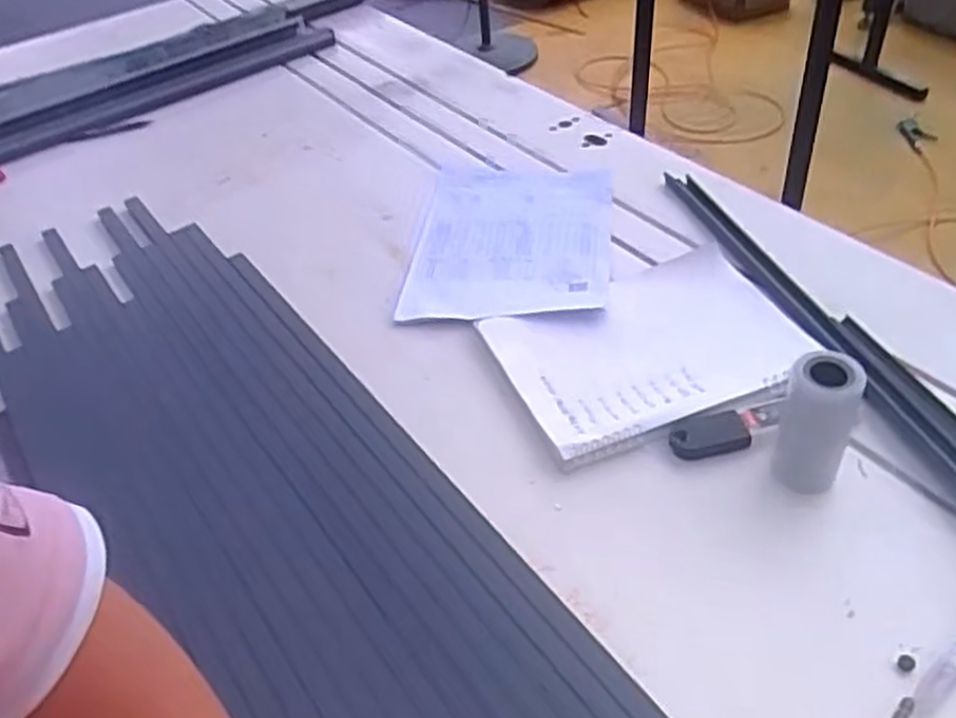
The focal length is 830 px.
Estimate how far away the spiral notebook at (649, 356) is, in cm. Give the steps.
Edge pixels: (521, 397), (782, 311)
Actual size ≈ 24.7 cm
Apparent size = √((782 - 521)² + (397 - 311)²) = 275 px
Distance = focal length · actual size / apparent size = 830 · 24.7 / 275 = 74.5 cm
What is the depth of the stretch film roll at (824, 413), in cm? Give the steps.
Edge pixels: (834, 351), (800, 493)
Actual size ≈ 10.7 cm
Apparent size = √((834 - 800)² + (493 - 351)²) = 146 px
Distance = focal length · actual size / apparent size = 830 · 10.7 / 146 = 60.8 cm
